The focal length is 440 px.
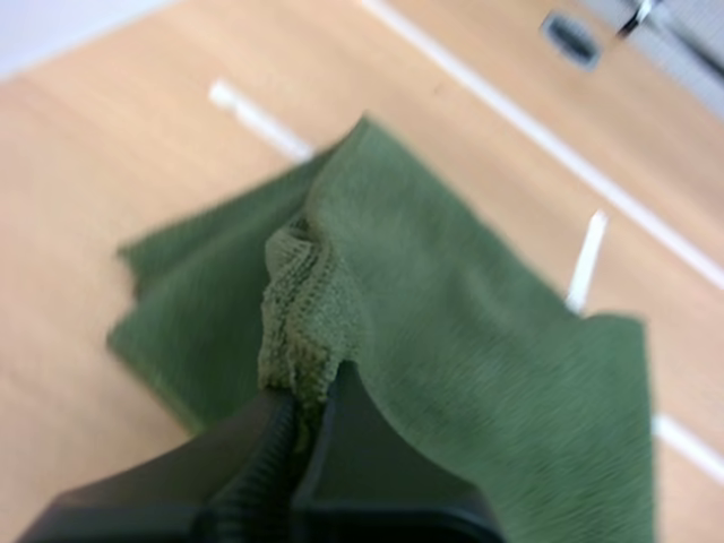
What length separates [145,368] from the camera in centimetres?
15.1

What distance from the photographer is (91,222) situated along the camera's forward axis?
170 millimetres

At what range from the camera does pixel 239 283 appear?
16.6 cm

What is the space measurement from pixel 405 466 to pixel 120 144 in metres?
0.187

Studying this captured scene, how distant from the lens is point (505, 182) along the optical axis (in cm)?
27.0

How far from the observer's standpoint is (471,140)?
0.901ft

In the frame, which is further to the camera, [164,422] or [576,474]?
[576,474]

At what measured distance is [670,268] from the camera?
0.975ft

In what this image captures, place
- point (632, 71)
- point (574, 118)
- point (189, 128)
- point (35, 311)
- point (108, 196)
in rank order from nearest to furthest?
point (35, 311)
point (108, 196)
point (189, 128)
point (574, 118)
point (632, 71)

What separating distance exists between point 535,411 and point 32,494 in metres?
0.192

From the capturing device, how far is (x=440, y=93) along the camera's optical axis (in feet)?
0.929

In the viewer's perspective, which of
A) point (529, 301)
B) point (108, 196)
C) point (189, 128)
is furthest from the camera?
point (529, 301)

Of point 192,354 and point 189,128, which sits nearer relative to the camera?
point 192,354

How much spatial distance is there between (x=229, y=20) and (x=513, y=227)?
0.197 m

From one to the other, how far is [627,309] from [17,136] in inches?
12.51

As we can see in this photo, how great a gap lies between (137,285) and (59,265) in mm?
27

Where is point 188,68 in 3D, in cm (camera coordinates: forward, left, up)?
(21.7, 9.0, 10.0)

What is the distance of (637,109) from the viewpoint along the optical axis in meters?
0.375

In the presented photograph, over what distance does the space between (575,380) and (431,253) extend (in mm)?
96

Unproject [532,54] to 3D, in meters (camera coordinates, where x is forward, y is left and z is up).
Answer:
(0.346, -0.129, 0.170)

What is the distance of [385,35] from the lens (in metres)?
0.286

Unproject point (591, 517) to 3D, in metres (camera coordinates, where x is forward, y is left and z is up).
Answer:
(0.186, -0.095, -0.107)
